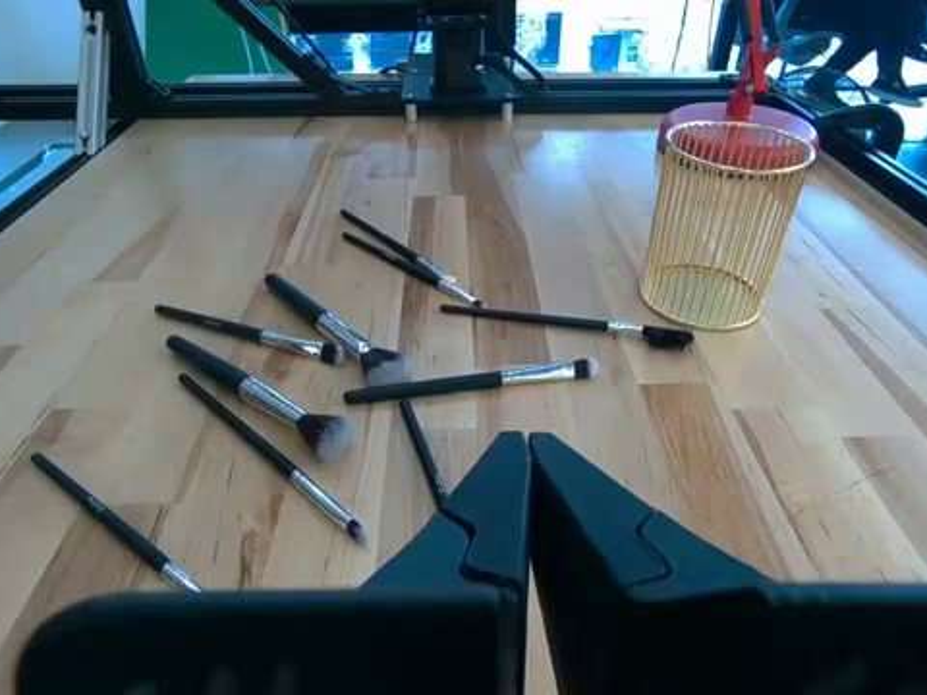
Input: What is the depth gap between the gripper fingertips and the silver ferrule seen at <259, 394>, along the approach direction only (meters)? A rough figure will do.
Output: Around 0.19 m.
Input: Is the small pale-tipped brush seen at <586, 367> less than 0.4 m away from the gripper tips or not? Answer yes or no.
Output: Yes.
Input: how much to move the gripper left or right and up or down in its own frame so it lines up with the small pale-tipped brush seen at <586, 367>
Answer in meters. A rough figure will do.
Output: Right: 0.05 m / down: 0.07 m.
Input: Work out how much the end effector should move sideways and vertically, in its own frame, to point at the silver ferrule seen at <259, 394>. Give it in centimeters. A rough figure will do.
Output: Left: 12 cm / down: 7 cm.
